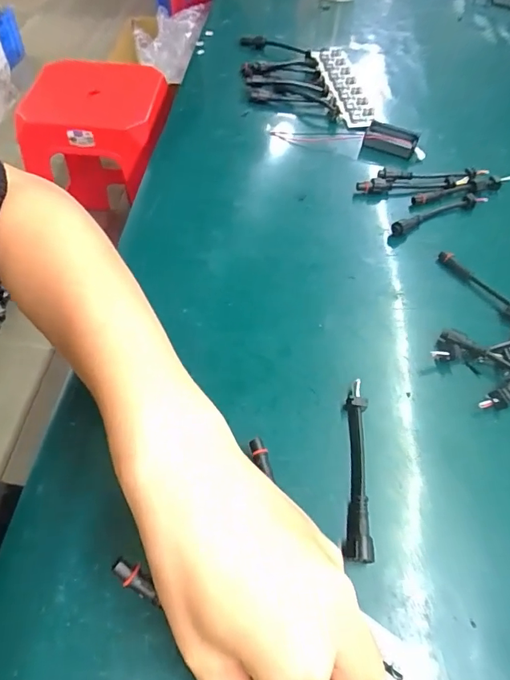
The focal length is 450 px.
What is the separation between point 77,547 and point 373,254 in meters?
0.303

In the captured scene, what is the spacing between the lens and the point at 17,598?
0.225m

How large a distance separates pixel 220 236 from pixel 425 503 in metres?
0.250

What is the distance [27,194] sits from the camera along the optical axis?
0.254 m

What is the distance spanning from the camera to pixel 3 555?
0.238 metres

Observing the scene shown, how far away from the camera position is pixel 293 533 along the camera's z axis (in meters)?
0.174

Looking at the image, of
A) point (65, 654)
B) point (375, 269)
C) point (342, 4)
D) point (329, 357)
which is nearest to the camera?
point (65, 654)

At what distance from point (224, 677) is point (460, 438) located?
203 millimetres

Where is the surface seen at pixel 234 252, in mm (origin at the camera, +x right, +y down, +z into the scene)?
(-17, -72, 370)

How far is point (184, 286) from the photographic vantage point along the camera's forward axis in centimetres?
34.5

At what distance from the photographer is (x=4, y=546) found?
0.241m

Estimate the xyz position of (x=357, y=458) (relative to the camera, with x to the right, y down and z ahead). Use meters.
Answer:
(0.061, 0.070, 0.269)

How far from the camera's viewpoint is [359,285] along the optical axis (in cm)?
36.1

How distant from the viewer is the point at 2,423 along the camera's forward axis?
1083mm

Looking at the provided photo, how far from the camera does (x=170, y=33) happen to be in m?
1.205

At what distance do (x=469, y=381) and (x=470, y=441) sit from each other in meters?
0.046

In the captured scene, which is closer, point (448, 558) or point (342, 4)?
point (448, 558)

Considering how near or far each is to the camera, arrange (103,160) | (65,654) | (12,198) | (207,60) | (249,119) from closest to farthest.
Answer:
(65,654) → (12,198) → (249,119) → (207,60) → (103,160)

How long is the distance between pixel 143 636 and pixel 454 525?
0.593 feet

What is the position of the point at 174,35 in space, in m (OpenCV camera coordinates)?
(-0.210, -0.798, 1.183)

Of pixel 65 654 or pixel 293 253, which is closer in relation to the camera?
pixel 65 654

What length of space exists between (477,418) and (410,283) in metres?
0.122
